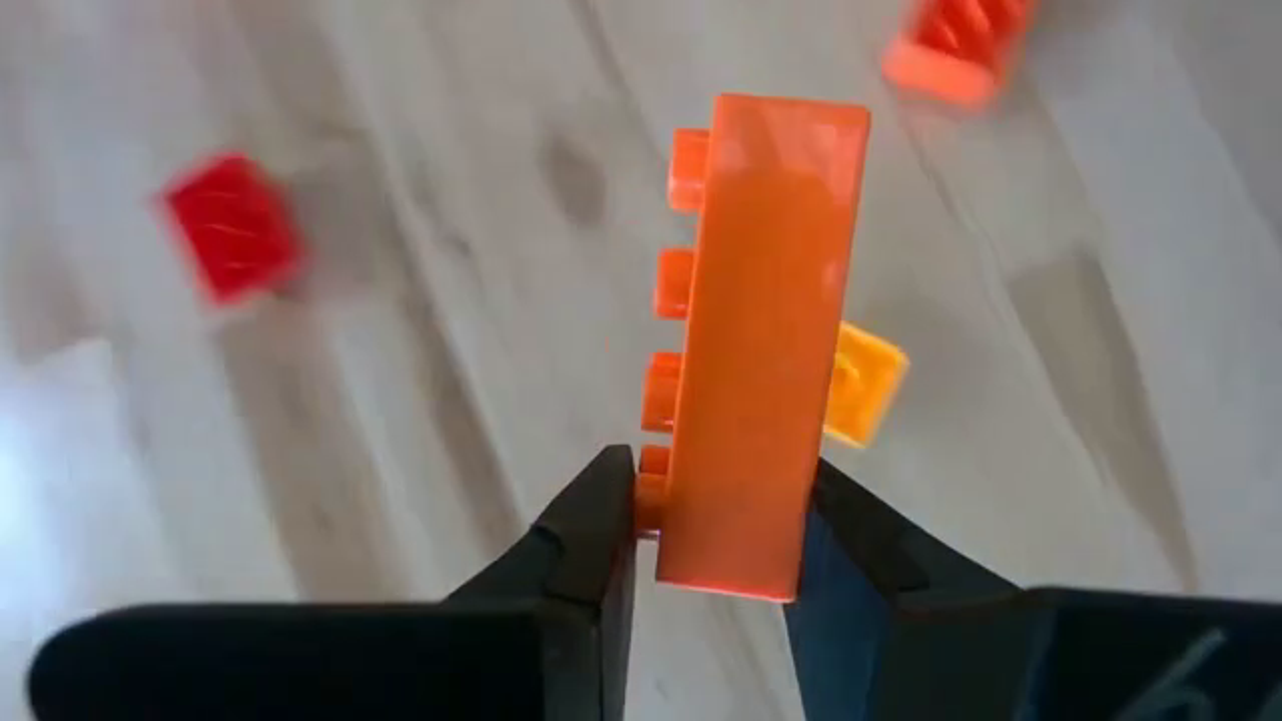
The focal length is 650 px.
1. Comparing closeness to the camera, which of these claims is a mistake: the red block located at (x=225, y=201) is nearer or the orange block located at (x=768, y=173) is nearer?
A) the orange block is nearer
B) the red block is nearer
B) the red block is nearer
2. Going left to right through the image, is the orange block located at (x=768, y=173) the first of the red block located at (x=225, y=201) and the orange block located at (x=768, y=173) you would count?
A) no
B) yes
A) no
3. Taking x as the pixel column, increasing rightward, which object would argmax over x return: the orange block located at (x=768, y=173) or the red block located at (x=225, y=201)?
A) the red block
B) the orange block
B) the orange block
